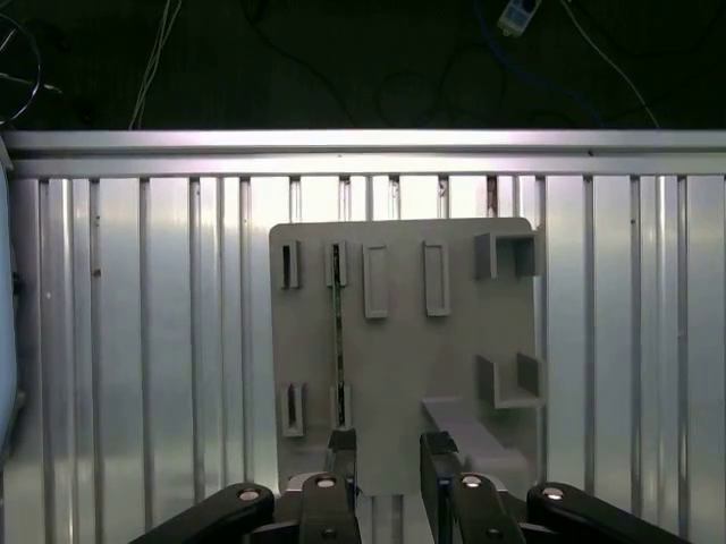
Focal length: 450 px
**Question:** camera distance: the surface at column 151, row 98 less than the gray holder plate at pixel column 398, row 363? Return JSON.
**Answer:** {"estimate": false}

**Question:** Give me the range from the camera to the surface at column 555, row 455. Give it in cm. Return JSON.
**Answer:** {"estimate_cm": 36.4}

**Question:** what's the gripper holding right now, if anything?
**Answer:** nothing that i can see

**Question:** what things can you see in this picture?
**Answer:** gray plate with slots, thin strip in a slot, ridged metal surface, gripper fingers, cables

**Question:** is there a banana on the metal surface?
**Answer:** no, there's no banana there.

